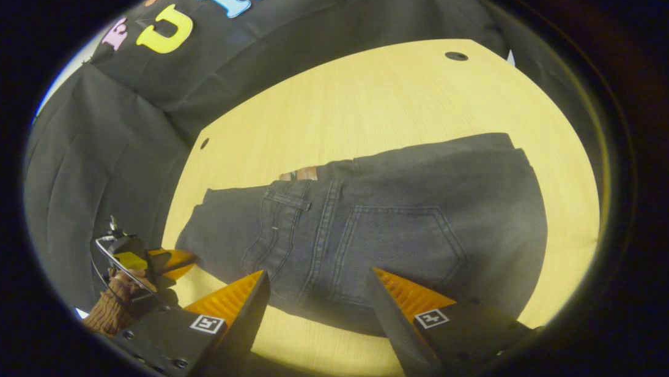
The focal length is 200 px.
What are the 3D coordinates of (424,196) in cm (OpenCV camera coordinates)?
(7.9, 0.8, 16.0)

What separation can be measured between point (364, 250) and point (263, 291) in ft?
0.30

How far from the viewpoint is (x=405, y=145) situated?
9.71 inches

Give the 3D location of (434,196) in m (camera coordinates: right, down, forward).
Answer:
(0.087, 0.008, 0.155)

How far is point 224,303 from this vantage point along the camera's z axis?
0.08m

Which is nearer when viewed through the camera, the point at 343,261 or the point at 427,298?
the point at 427,298

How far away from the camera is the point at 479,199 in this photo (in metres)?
0.13

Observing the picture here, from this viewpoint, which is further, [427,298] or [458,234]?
[458,234]

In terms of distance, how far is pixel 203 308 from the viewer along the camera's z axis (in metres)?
0.07

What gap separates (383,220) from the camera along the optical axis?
16.7cm

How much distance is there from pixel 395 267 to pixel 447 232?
52mm

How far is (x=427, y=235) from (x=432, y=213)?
2.1 cm

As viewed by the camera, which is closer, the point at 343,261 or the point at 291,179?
the point at 343,261

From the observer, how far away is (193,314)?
0.181ft

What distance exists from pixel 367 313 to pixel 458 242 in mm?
100

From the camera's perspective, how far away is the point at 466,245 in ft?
0.40

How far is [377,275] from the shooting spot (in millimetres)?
127

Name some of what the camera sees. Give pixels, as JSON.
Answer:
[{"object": "pale wooden table", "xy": [351, 102]}]
